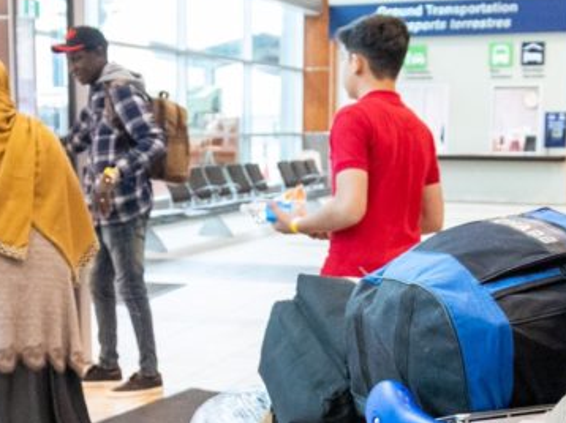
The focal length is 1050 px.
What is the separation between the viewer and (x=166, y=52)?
13.6 m

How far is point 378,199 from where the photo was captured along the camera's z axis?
285 cm

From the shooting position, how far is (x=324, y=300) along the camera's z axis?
68.8 inches

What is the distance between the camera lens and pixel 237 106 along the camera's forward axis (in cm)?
1613

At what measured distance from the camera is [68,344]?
3.15 meters

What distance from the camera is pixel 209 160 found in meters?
14.3

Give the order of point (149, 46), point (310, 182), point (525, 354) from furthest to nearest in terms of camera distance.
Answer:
point (310, 182), point (149, 46), point (525, 354)

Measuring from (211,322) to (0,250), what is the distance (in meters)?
4.37

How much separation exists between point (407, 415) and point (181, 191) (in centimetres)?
1092

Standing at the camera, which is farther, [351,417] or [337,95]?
[337,95]

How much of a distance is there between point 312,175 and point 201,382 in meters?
10.6

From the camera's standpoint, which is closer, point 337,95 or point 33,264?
point 33,264

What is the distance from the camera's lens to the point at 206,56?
48.1ft

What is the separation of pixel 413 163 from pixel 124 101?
2.45 m

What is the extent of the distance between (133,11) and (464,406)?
12097mm

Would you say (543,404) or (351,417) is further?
(351,417)

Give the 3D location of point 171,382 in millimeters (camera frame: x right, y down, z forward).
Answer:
(-581, 895, 5453)

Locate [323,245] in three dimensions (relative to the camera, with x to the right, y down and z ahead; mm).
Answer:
(482, 409, 12576)

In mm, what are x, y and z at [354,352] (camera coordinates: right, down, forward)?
(103, 202, 1494)

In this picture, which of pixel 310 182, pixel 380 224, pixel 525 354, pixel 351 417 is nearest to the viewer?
pixel 525 354

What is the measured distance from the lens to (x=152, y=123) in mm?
5074

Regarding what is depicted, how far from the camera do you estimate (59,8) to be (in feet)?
20.5

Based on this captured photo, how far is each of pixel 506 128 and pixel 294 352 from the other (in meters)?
15.8
